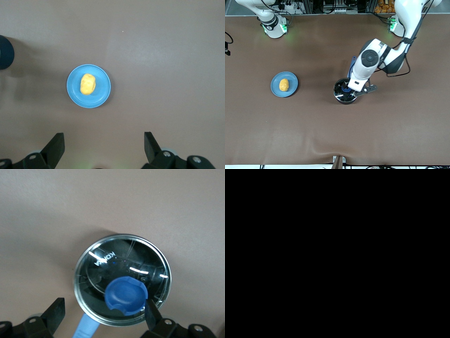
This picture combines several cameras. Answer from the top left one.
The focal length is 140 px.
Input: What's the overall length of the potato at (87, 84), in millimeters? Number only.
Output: 92
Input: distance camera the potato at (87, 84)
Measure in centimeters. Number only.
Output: 57.1
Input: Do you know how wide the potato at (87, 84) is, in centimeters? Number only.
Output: 6.2
